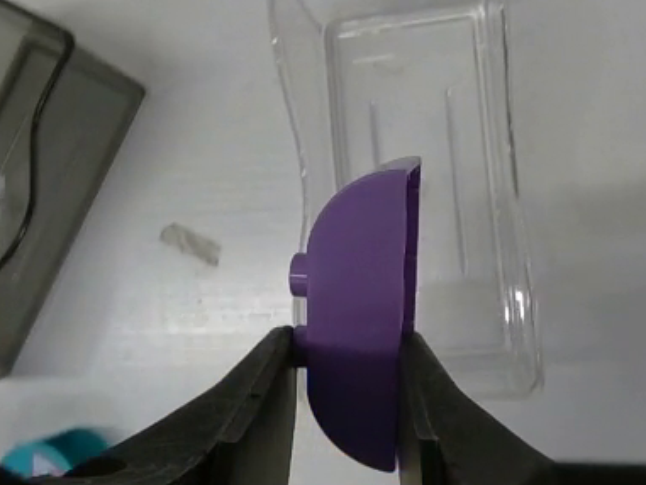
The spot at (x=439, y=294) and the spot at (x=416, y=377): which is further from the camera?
spot at (x=439, y=294)
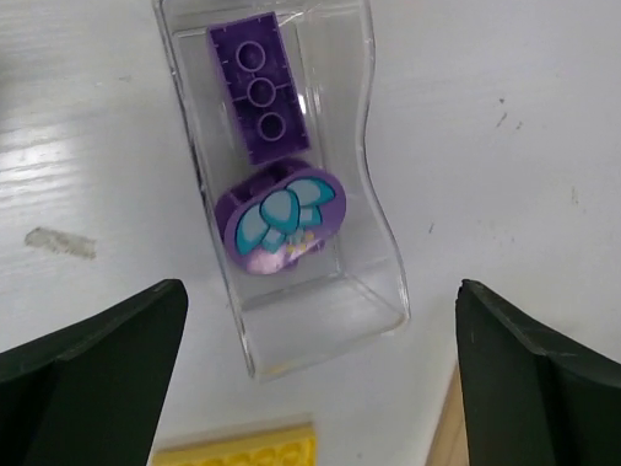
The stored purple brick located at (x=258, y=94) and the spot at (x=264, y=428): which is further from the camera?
spot at (x=264, y=428)
